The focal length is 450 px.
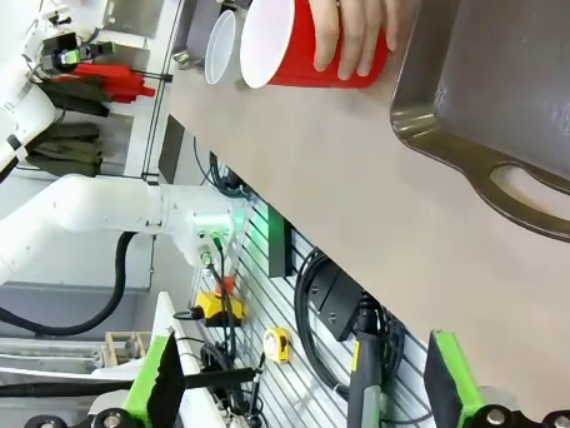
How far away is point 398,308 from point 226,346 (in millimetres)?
633

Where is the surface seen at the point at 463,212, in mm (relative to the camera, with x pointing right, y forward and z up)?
(127, 307, 1)

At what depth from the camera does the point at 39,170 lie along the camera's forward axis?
148.27 inches

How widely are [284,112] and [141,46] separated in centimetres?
366.0

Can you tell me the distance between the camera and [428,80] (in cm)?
33.1

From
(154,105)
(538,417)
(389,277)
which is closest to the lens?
(538,417)

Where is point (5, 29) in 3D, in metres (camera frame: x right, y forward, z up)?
(-2.421, 3.172, 1.589)

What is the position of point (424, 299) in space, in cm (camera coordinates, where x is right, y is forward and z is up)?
(10.6, 33.1, -6.5)

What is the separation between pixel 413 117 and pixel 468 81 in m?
0.053

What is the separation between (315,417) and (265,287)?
0.276 m

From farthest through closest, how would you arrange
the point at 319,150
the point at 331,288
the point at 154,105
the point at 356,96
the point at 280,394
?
the point at 154,105, the point at 280,394, the point at 331,288, the point at 319,150, the point at 356,96

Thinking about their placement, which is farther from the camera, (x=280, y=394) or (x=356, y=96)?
(x=280, y=394)

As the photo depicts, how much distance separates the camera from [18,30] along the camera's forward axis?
3.226 metres

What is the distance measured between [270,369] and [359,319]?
0.309 metres

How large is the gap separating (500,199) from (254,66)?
0.235 meters

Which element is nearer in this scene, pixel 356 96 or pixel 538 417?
pixel 538 417

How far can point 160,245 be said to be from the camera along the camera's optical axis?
444.8 centimetres

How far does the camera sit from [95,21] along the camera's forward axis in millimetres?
3448

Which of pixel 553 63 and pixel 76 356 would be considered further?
pixel 76 356

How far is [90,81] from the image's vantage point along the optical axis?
11.404 feet

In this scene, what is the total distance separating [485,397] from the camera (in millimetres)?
100

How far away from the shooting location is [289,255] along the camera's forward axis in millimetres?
795

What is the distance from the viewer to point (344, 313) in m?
0.621
